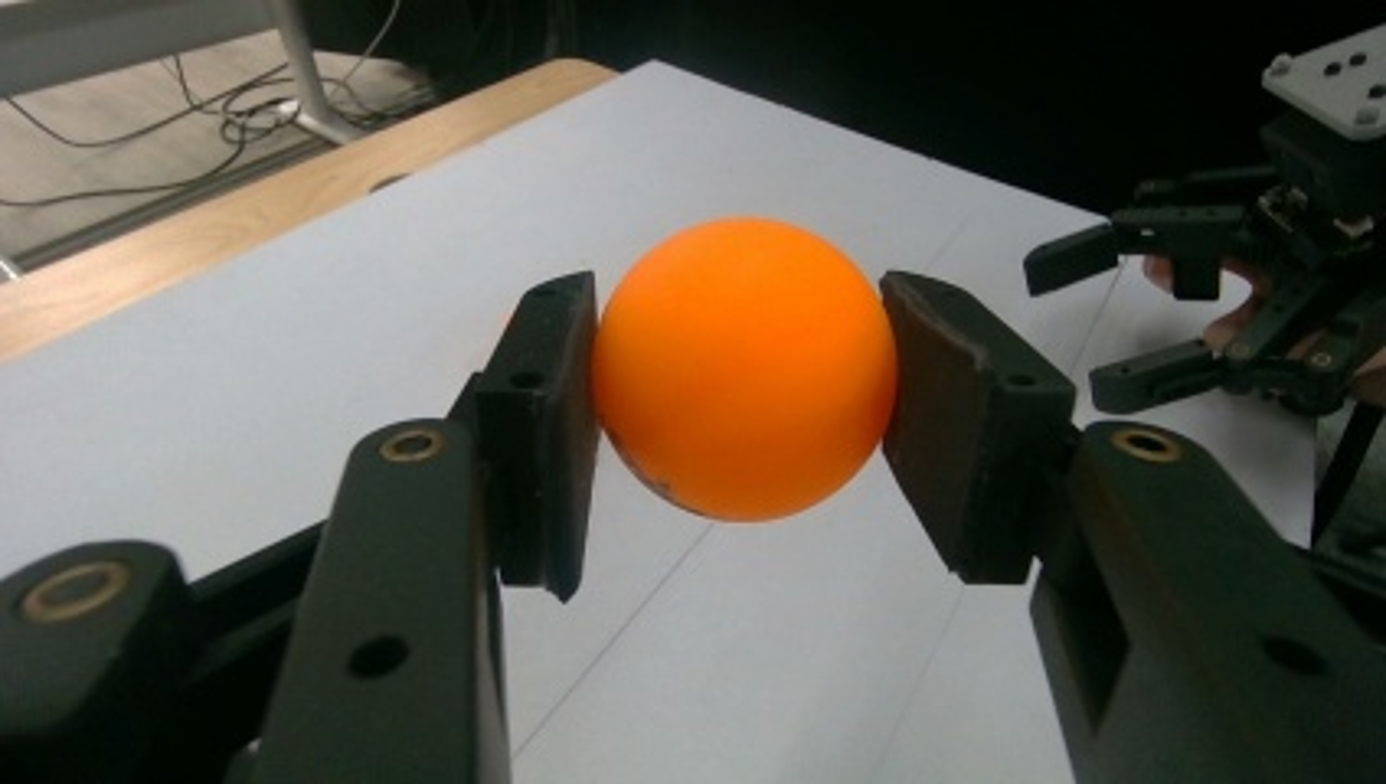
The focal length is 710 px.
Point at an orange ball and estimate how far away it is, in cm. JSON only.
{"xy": [743, 351], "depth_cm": 9.6}
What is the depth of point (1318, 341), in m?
0.246
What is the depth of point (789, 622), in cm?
25.0
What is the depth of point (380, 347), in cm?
33.4
